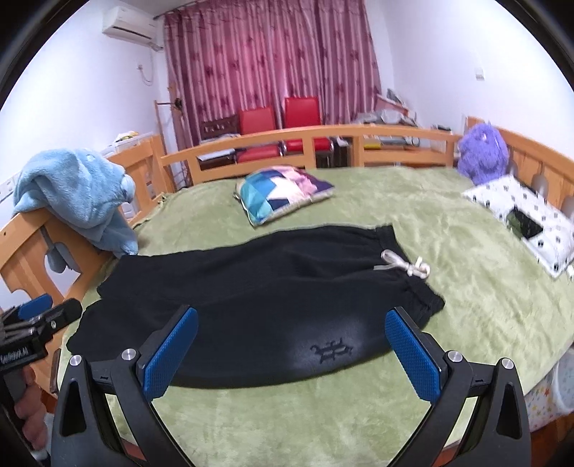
Operator: I want to know how far the point at x=289, y=158 is from the camera. Report lengths in millimetres. A rough figure will do.
Robot: 1126 mm
Operator: What's the camera's distance to the point at x=302, y=312 (millimetres)? A rough figure will do.
Robot: 410 mm
Operator: What is the distance between the camera and the point at x=382, y=327 (millimetres)? A rough figure will do.
Robot: 369 mm
Operator: the depth at the point at x=232, y=139 (millimetres)? A rough figure will do.
Robot: 1050 mm
Operator: Given 300 mm, is the point at x=446, y=245 nearer the camera than that? Answer yes or no.
Robot: no
